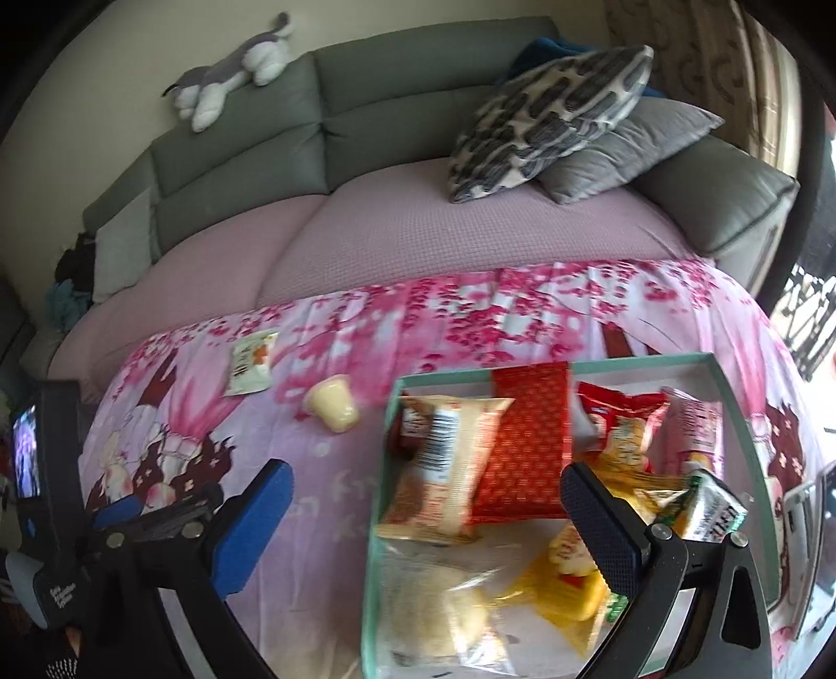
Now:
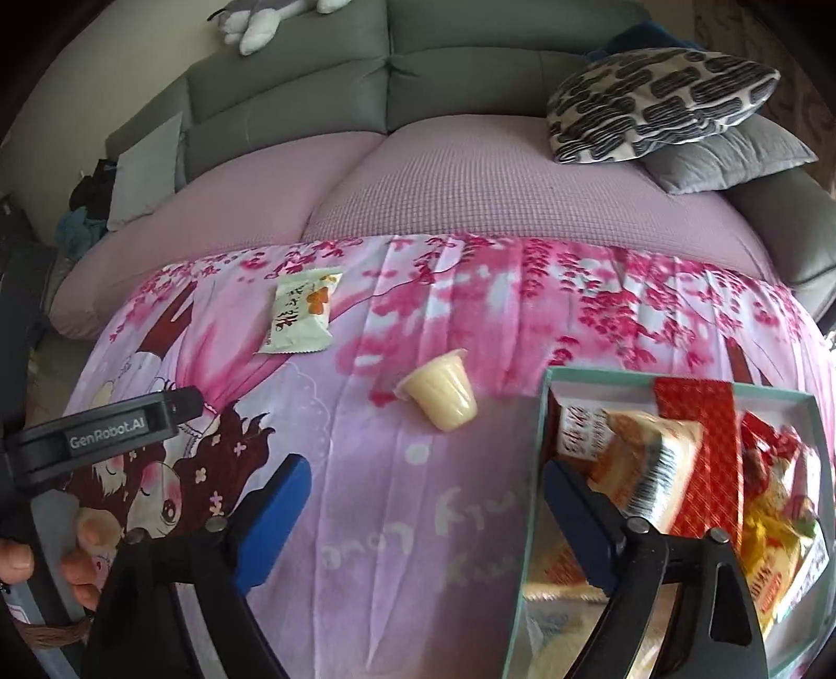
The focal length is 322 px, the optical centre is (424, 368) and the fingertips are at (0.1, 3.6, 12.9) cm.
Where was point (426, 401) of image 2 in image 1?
[321, 414]
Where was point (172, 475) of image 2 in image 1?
[169, 489]
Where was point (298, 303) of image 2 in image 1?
[247, 358]
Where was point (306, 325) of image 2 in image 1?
[253, 373]
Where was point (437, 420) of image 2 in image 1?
[331, 426]
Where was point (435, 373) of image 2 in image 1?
[319, 394]
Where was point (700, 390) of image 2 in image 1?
[534, 374]
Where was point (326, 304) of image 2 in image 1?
[266, 356]
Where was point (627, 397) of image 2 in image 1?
[469, 390]
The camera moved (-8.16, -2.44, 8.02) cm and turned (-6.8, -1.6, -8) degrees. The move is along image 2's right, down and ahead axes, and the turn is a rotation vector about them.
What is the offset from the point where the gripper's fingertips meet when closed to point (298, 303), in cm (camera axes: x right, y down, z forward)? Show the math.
Same point in image 1: (247, 358)
Lens distortion: too large to triangulate
Estimated depth ≈ 24.4 cm
Right of the camera ≈ -10.3 cm
Down from the camera ≈ -5.3 cm
Offset = (right, down, depth) - fingertips = (-10.3, -5.3, 24.4) - (0.1, 3.6, 12.9) = (-10.4, -8.9, 11.5) cm
Between the fingers? no
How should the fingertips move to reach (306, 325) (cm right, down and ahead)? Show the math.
Same point in image 1: (253, 373)
Lens distortion: too large to triangulate
Estimated depth ≈ 23.1 cm
Right of the camera ≈ -8.9 cm
Down from the camera ≈ -3.3 cm
Offset = (right, down, depth) - fingertips = (-8.9, -3.3, 23.1) - (0.1, 3.6, 12.9) = (-9.0, -6.9, 10.2) cm
Between the fingers? no
